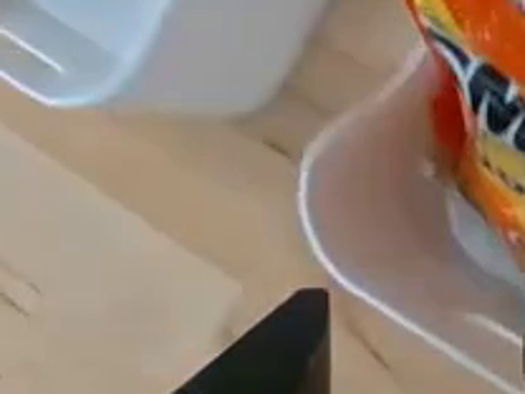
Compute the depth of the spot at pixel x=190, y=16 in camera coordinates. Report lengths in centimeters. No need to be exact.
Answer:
19 cm
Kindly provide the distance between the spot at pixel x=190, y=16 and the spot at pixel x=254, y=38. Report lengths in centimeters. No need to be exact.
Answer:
3 cm
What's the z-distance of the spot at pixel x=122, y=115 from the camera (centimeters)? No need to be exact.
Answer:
29 cm
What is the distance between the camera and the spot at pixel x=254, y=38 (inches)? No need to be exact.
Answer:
9 in
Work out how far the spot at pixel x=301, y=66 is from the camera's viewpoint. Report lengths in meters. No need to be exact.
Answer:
0.25 m
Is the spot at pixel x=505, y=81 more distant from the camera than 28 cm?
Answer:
nope
